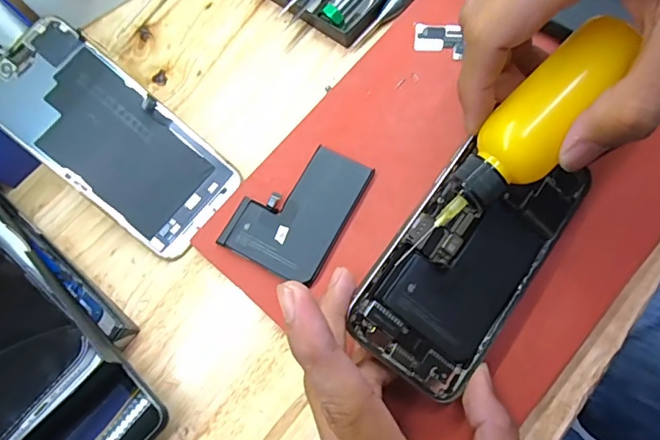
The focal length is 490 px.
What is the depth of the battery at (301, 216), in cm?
27.2
